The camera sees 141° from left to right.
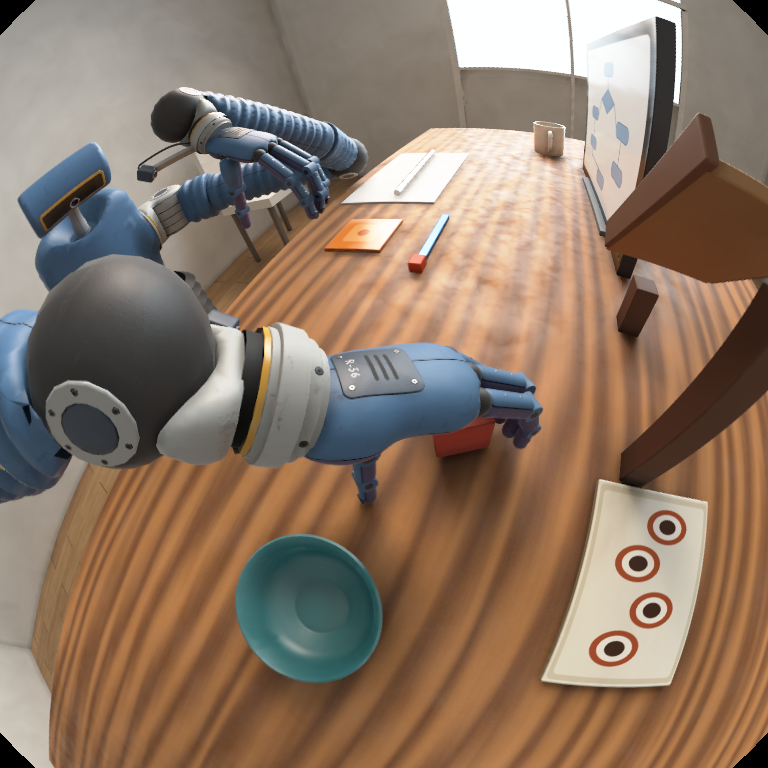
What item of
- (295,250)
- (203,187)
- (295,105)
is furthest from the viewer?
(295,105)

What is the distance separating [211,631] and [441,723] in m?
0.228

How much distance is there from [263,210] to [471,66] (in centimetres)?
208.3

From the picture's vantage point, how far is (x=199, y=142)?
0.889 ft

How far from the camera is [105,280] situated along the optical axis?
6.8cm

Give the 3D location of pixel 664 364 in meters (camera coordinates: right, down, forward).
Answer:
(0.335, -0.023, 0.267)

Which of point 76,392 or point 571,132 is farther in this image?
point 571,132

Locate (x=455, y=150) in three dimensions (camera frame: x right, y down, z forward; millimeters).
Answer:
(225, -734, 775)

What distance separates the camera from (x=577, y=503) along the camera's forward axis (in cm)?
22.1

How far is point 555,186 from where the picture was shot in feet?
1.789

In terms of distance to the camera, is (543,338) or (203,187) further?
(203,187)

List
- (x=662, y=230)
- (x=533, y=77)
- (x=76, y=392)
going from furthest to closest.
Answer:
(x=533, y=77) → (x=662, y=230) → (x=76, y=392)

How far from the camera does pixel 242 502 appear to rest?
283 millimetres

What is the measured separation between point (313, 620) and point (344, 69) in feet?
10.905

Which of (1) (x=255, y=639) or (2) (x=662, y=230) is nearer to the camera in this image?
(2) (x=662, y=230)

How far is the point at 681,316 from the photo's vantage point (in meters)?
0.295

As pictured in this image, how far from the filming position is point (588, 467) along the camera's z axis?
0.235m

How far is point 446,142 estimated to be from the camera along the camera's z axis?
85.1 cm

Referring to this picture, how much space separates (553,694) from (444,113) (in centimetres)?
307.1

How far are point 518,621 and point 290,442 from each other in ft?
0.742

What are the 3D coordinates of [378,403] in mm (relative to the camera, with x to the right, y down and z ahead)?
(-2, 9, 137)

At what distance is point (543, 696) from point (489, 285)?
1.494ft

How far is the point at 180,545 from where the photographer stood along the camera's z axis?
0.264 meters
